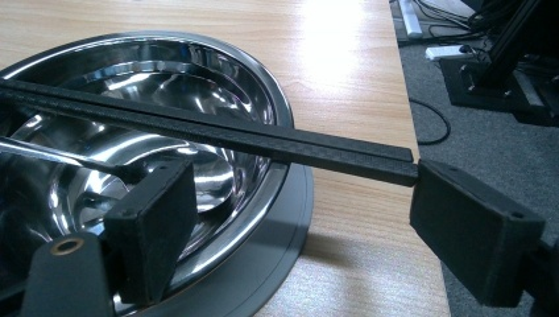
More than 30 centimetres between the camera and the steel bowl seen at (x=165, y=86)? No.
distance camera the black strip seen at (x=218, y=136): 9.2 centimetres.
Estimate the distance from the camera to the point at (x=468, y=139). 99.2 centimetres.
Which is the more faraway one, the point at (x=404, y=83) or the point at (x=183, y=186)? The point at (x=404, y=83).
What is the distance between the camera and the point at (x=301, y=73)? 21.3 centimetres.
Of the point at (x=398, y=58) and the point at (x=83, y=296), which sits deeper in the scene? The point at (x=398, y=58).
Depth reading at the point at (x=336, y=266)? 12.8 centimetres.
